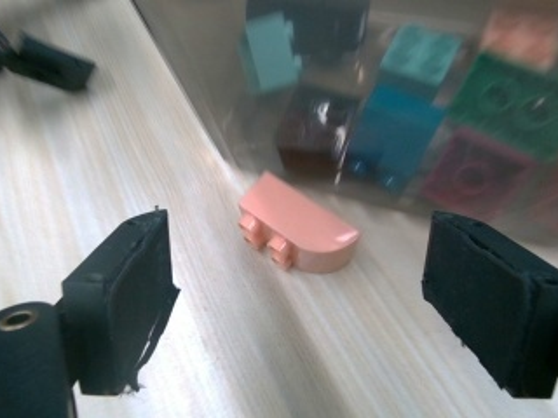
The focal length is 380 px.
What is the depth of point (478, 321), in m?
0.081
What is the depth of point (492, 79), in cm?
16.3
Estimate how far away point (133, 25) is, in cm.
25.7
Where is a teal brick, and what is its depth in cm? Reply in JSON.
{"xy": [417, 60], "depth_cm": 18.9}
